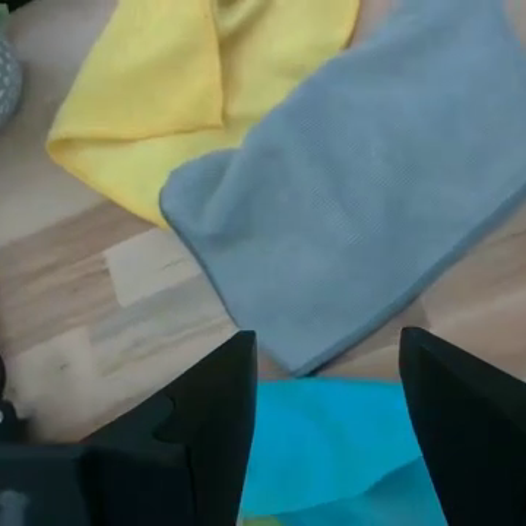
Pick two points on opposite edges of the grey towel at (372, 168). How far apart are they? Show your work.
True span ≈ 14.0 cm
Edges: (306, 80), (446, 267)
Apparent span = sqrt((446 - 306)^2 + (267 - 80)^2) = 234 px
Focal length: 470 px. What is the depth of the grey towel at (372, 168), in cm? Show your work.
Distance = focal length * true span / apparent span = 470 * 14.0 / 234 = 28.1 cm
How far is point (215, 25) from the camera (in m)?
0.311
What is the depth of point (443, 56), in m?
0.286
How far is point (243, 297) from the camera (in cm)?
29.1
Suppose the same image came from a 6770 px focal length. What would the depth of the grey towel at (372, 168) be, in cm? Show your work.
Distance = focal length * true span / apparent span = 6770 * 14.0 / 234 = 405.0 cm
